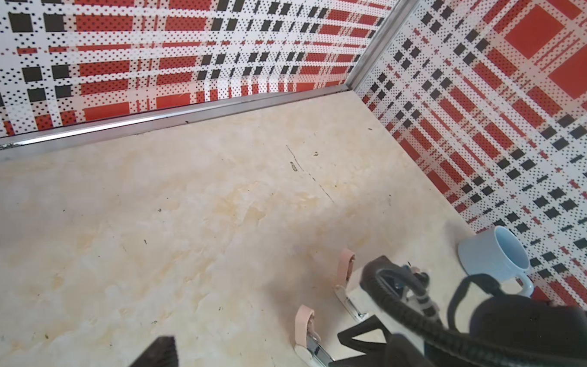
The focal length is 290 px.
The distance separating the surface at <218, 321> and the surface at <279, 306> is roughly 0.090m.
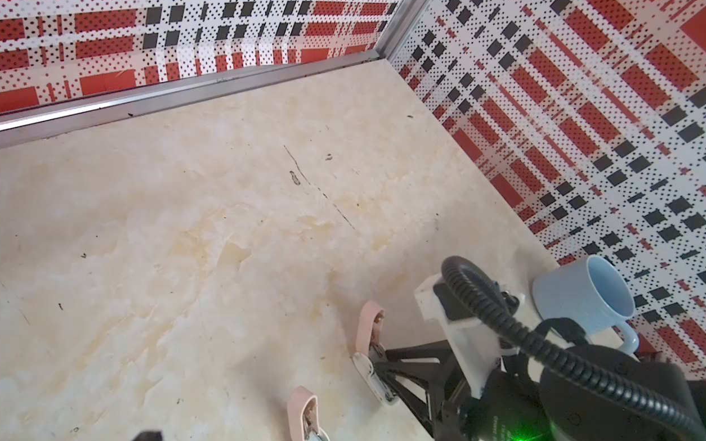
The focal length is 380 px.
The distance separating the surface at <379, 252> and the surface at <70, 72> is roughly 0.425m.
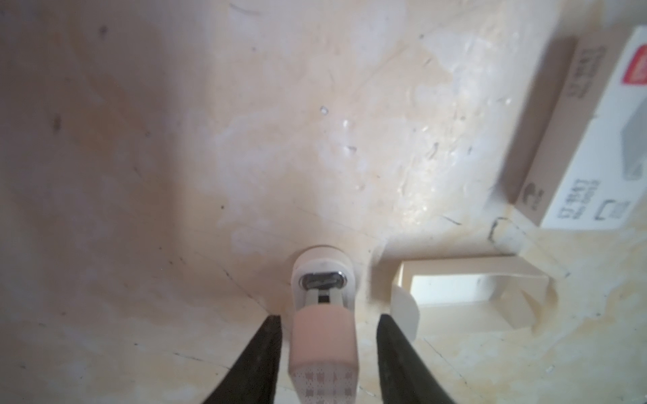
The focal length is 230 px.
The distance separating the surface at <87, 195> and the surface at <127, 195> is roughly 0.014m.
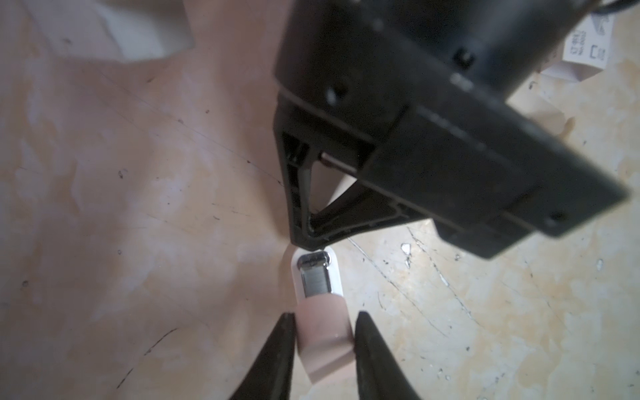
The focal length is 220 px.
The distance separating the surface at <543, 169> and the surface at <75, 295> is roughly 0.208m.
